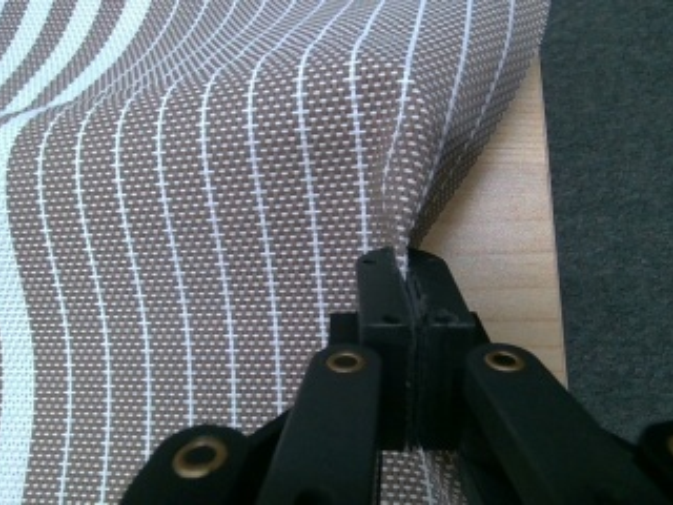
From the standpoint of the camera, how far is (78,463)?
126 mm

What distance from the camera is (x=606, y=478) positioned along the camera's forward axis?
4.8 cm

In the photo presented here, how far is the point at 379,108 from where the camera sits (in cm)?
10.3

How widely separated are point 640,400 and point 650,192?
0.349 m

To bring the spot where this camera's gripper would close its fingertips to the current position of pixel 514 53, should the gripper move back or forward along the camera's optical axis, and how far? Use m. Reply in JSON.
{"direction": "forward", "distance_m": 0.027}

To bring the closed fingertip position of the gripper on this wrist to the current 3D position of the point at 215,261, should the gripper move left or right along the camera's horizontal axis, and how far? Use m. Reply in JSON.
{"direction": "left", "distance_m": 0.047}

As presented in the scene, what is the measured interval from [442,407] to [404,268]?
30 millimetres

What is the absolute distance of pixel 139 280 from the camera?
13.4 centimetres

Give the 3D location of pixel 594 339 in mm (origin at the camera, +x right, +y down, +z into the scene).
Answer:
(416, 141, 715)

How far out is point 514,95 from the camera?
147mm

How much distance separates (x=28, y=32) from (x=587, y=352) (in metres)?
0.783

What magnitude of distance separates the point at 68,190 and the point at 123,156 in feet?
0.063

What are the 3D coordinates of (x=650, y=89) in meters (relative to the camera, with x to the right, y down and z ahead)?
(0.576, -0.299, 0.804)

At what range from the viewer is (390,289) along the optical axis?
86 mm

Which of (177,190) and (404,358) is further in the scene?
(177,190)

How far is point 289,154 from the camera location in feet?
0.368

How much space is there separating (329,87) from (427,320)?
0.255 ft

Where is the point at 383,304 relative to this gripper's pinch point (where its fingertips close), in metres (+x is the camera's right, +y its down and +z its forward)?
(-0.006, 0.003, -0.030)

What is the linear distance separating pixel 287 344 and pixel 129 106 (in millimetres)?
83

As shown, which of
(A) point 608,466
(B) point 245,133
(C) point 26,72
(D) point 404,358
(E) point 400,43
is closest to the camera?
(A) point 608,466

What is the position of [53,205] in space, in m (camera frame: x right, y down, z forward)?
(-0.082, -0.014, 0.137)

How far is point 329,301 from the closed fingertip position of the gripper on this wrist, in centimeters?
1.8

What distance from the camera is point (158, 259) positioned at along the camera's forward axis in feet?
0.430

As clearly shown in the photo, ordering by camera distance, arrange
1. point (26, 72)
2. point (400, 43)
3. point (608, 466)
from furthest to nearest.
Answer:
1. point (26, 72)
2. point (400, 43)
3. point (608, 466)

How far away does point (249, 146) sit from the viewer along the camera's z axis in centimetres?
12.7

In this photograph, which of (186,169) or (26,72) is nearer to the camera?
(186,169)

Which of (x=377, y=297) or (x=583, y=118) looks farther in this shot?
(x=583, y=118)
